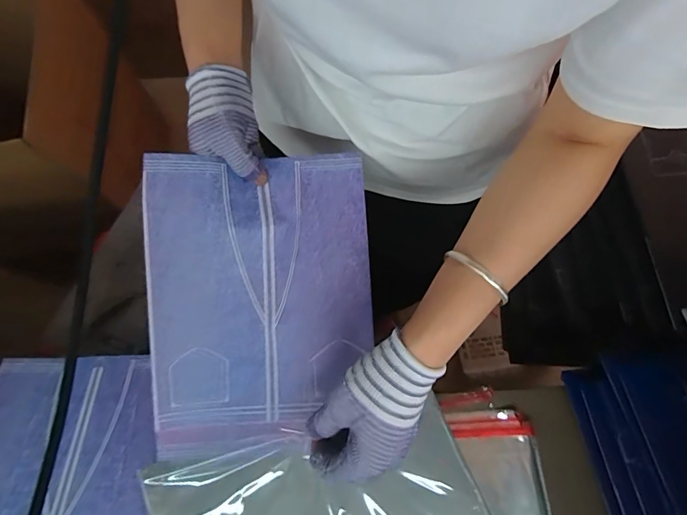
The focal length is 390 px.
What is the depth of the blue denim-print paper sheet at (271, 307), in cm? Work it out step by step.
Edge pixels: (216, 159), (216, 454)
Real span ≈ 28.1 cm
Span in the image = 454 - 159 = 295 px
Distance = focal length × real span / span in the image = 390 × 28.1 / 295 = 37.1 cm
